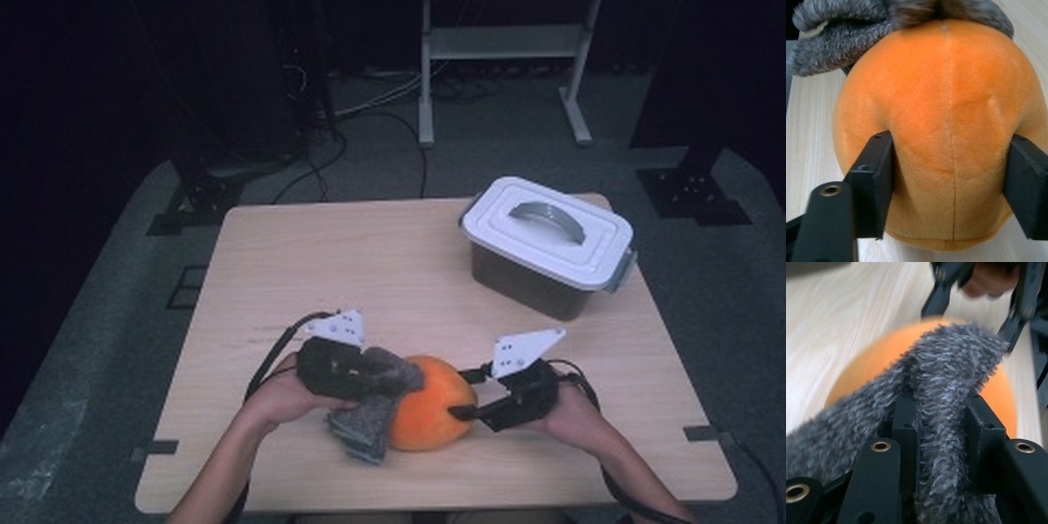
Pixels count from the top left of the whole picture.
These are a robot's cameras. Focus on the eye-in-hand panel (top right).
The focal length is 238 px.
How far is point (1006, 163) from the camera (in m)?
0.088
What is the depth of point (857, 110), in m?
0.099
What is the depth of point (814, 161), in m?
0.195
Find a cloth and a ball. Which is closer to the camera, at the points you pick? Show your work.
Cloth: pixel (840, 33), depth ~ 13.8 cm
Ball: pixel (949, 98), depth ~ 8.3 cm
Compare the depths: 8.3 < 13.8
Closer: ball
